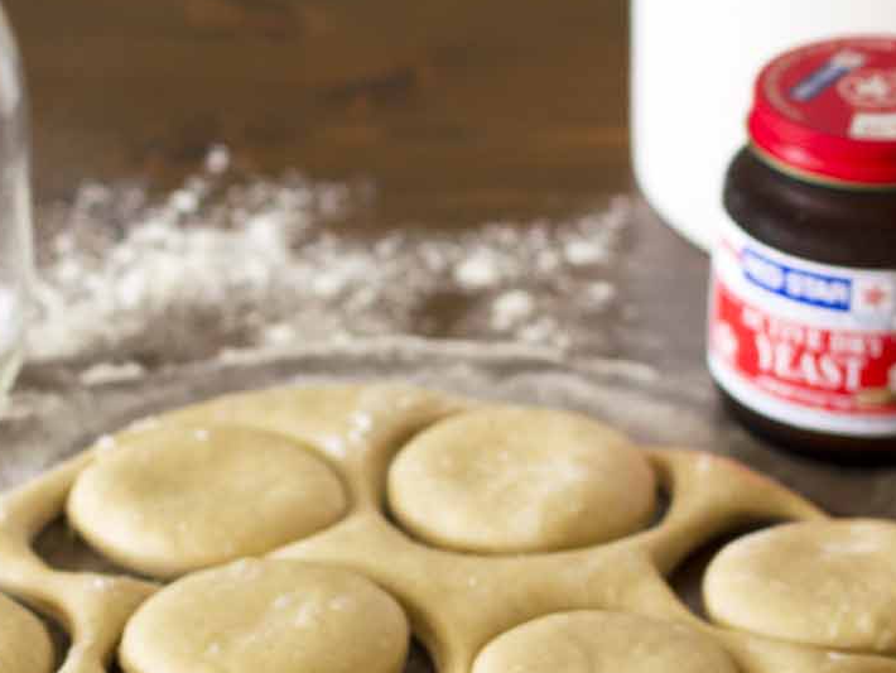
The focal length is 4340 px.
distance camera the red yeast jar lid seen at (875, 110)
[1] 1.498 metres
[2] 0.915 metres
[3] 2.455 metres
Answer:
2
Need depth of the jar of yeast seen at (870, 251) from the camera.
[1] 1.895 metres
[2] 0.906 metres
Answer:
2
Please estimate how far the spot at (293, 515) lies from the red yeast jar lid seen at (875, 110).
[1] 0.149 metres
[2] 0.077 metres
Answer:
1
Where along the depth axis is the spot at (293, 515), counting from the camera?
[1] 1.520 metres
[2] 2.549 metres
[3] 0.907 metres
Answer:
3
What's the distance to the spot at (277, 316) from the camera position?
[1] 4.456 metres
[2] 1.000 metres
[3] 2.111 metres
[4] 0.474 metres
Answer:
2
Along the viewing direction, how far away is the spot at (78, 243)?
[1] 0.488 metres
[2] 1.029 metres
[3] 1.494 metres
[4] 0.709 metres
Answer:
2
Looking at this photo, what's the depth of the spot at (192, 609)?
[1] 1.241 metres
[2] 0.616 metres
[3] 0.435 metres
[4] 0.875 metres
Answer:
4
